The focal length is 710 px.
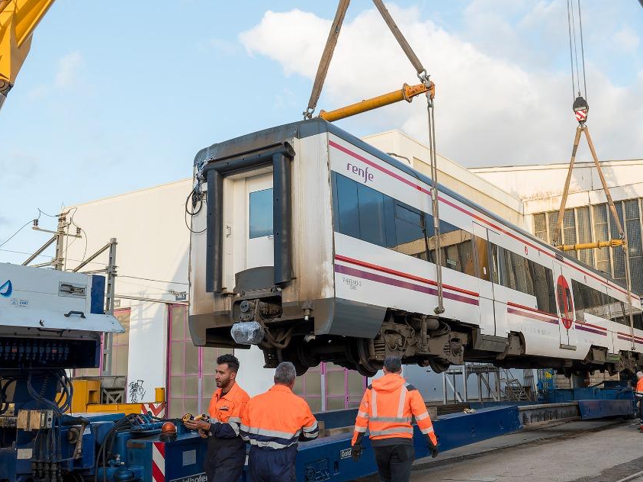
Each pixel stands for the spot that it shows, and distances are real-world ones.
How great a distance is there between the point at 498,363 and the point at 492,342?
212 cm

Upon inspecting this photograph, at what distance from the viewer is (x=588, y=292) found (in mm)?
16300

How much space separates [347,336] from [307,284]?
0.93 metres

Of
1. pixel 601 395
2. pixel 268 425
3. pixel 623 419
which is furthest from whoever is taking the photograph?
pixel 623 419

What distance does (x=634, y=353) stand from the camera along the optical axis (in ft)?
64.6

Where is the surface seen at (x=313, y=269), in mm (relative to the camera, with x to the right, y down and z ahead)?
(-74, 315, 7719)

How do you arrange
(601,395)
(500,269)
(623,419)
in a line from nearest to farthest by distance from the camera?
(500,269) → (601,395) → (623,419)

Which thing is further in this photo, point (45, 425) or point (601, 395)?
point (601, 395)

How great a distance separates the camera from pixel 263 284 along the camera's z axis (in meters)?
8.14

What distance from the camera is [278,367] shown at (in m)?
6.38

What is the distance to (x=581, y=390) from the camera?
54.1ft

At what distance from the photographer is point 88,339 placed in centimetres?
646

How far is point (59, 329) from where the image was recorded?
19.6ft

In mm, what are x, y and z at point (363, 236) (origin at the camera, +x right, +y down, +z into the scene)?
(492, -43, 8223)

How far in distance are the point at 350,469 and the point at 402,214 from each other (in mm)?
3267

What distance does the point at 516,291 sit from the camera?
12.0 meters

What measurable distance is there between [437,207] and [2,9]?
19.9ft

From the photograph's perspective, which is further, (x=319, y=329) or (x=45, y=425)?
(x=319, y=329)

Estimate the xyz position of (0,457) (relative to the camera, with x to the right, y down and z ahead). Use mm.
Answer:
(-2684, 1831, 6160)

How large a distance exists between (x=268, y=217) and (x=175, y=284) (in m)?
18.0

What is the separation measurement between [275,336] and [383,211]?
2005mm

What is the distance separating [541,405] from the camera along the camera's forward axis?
14.0m
